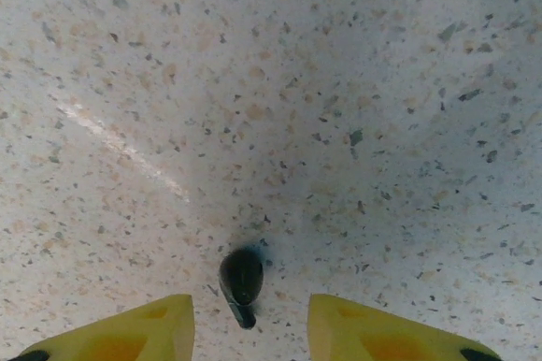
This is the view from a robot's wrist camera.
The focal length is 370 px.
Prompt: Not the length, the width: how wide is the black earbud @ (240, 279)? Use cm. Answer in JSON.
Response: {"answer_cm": 1.2}

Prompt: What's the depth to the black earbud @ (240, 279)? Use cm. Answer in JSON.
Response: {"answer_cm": 10.4}

